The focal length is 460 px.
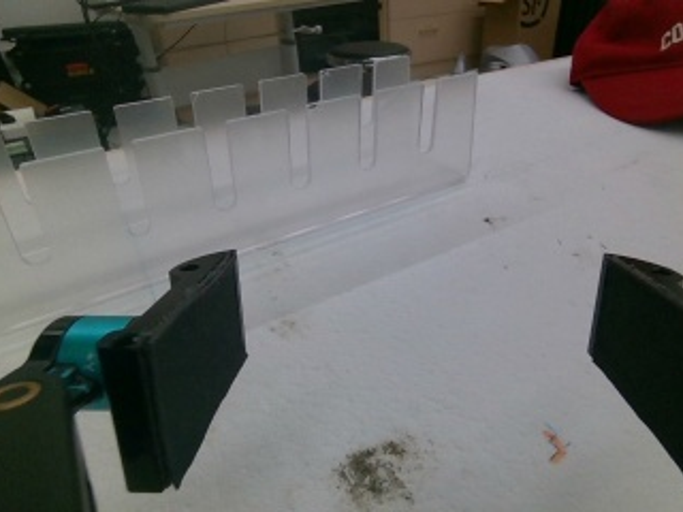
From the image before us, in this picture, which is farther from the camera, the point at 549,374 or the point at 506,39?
the point at 506,39

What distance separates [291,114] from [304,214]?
0.173ft

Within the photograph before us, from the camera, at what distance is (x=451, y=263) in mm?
218

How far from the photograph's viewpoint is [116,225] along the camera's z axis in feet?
0.657

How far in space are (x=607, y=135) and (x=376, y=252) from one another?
245 mm

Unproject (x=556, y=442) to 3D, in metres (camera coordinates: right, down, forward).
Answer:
(0.065, 0.056, 0.135)

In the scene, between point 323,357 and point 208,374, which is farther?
point 323,357

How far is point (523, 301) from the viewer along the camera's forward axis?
191mm

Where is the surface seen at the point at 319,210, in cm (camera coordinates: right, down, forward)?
(-1.2, -2.5, 24.8)

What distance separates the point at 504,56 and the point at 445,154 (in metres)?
2.362

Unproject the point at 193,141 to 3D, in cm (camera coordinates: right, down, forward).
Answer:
(-6.3, -4.8, 19.9)

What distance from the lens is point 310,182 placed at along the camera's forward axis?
23.8 cm

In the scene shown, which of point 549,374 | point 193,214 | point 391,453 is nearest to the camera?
point 391,453

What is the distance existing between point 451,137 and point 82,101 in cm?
238.1

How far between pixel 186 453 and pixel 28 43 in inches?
101.60

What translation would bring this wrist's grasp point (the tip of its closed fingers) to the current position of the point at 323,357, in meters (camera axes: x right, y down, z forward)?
(-0.024, 0.031, 0.061)

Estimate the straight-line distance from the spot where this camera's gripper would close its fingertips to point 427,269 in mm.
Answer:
106

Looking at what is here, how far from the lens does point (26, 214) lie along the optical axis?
18.2 centimetres

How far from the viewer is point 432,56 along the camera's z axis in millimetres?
2703

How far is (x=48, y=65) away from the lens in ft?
6.942

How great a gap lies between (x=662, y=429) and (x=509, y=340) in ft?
0.316

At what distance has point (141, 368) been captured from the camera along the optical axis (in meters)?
0.067

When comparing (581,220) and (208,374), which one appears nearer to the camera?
(208,374)

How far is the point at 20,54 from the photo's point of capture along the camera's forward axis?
82.53 inches

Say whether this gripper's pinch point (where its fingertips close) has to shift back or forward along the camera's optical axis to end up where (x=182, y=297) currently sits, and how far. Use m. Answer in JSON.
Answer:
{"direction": "back", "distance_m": 0.029}

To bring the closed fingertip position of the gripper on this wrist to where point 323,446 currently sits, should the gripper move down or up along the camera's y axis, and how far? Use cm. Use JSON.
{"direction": "down", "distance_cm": 5.2}

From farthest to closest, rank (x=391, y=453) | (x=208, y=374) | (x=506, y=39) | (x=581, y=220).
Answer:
(x=506, y=39) → (x=581, y=220) → (x=391, y=453) → (x=208, y=374)
